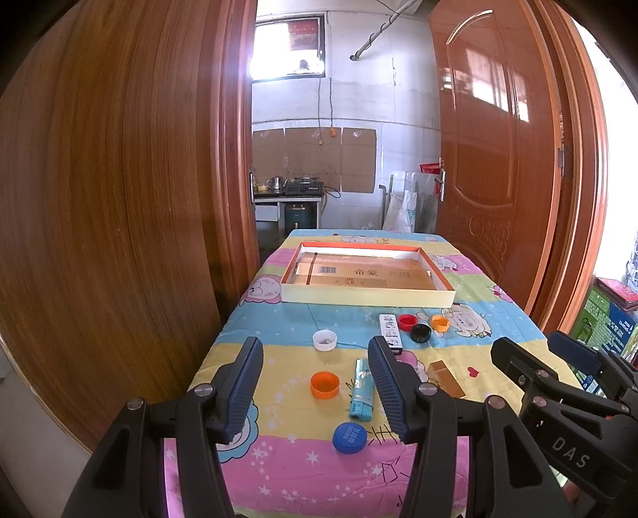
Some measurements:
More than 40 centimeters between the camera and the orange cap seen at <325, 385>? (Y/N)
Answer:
N
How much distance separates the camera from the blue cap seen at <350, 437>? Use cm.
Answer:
Approximately 17.5 centimeters.
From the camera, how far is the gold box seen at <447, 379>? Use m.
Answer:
0.223 meters or so.
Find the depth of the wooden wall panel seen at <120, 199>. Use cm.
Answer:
Looks like 15.4 centimeters.
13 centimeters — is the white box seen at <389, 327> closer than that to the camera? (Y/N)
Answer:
N
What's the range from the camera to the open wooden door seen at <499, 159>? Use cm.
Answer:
Looks like 64.0 centimeters.
